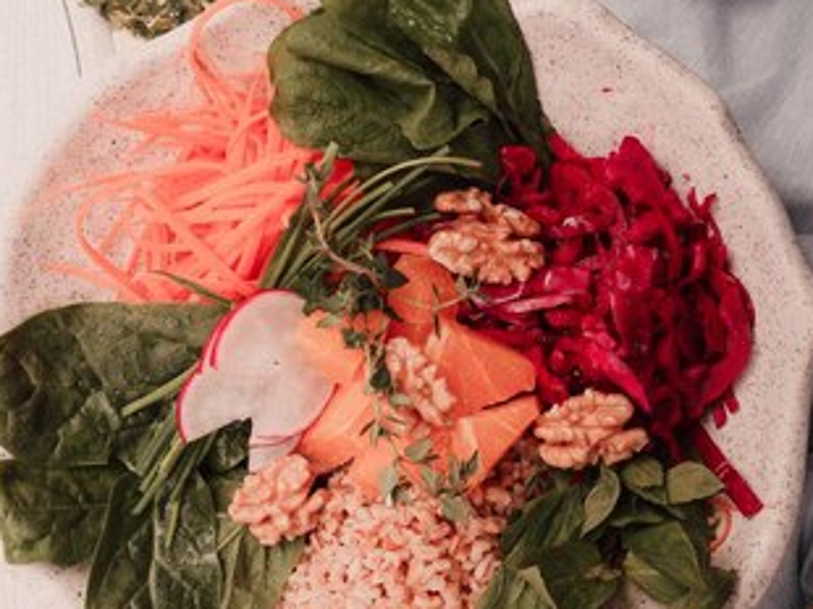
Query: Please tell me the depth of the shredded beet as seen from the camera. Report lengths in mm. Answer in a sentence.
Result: That's 664 millimeters.
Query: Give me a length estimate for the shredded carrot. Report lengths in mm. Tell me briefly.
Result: close to 105 millimeters
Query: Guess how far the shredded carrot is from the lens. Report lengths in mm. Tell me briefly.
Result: About 697 millimeters from the camera.
